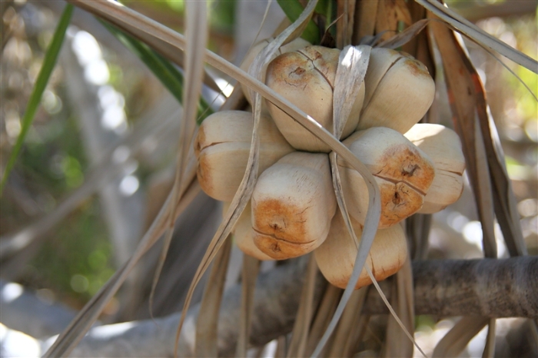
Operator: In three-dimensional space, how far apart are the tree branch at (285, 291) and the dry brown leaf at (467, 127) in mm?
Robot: 196
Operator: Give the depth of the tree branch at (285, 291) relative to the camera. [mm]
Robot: 593
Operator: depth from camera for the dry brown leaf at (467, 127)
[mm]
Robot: 527
